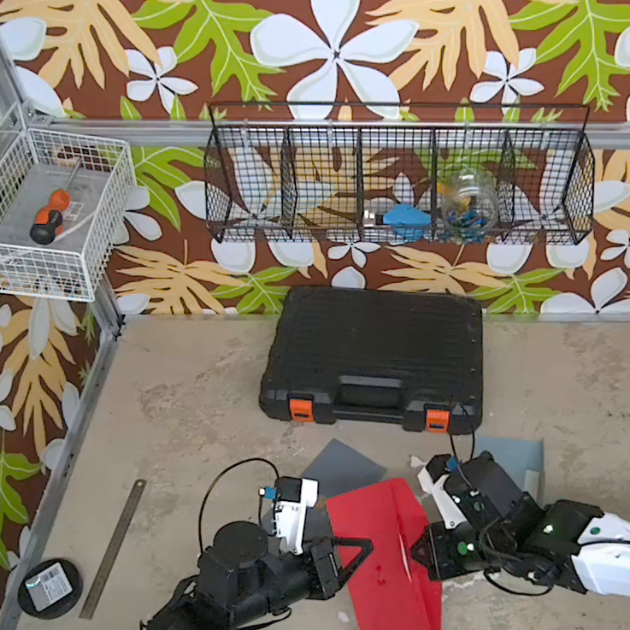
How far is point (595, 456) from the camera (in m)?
1.040
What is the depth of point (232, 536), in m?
0.655
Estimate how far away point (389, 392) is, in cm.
104.6
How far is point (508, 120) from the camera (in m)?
0.953
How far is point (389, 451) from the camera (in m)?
1.040
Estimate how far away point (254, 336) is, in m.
1.207
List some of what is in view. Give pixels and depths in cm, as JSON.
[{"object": "black wire basket", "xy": [324, 172], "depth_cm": 98.3}, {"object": "metal ruler", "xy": [102, 575], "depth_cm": 91.1}, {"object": "clear jar in basket", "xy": [469, 199], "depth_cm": 99.7}, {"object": "blue object in basket", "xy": [409, 223], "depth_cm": 95.9}, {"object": "orange black screwdriver", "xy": [49, 222], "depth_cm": 80.9}, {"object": "black tool case", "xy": [375, 357], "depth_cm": 106.1}]
